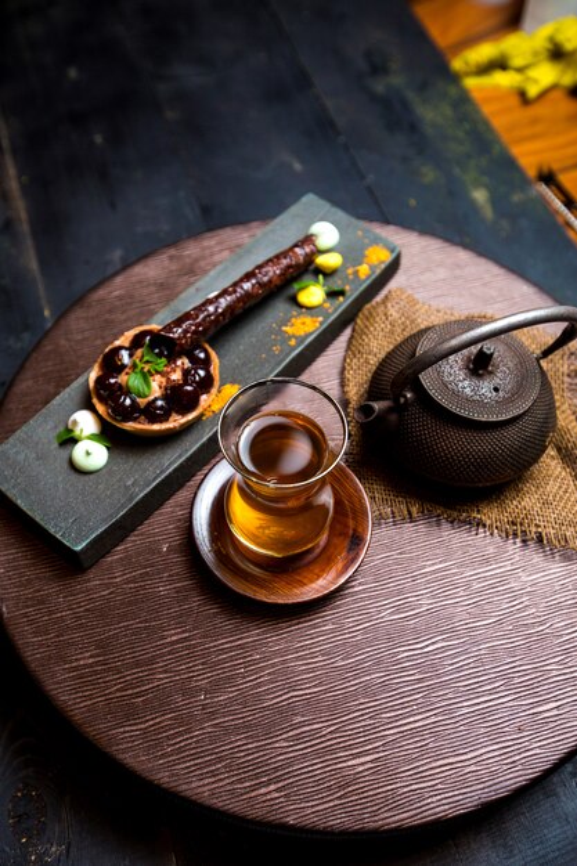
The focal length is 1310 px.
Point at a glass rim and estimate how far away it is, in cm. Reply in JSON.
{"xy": [300, 385], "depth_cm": 75.7}
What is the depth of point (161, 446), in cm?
80.8
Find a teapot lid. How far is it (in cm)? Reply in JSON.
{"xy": [482, 375], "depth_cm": 75.9}
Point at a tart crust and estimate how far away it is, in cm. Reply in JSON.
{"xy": [157, 378], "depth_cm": 81.7}
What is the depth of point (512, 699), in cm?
73.7
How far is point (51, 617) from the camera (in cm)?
76.2
